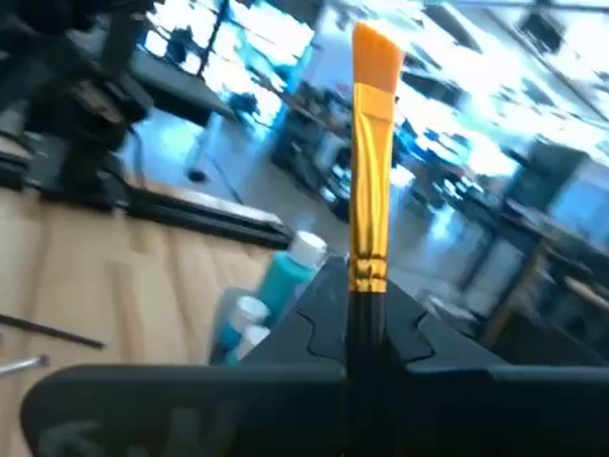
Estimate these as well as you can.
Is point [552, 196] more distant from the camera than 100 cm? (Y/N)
Y
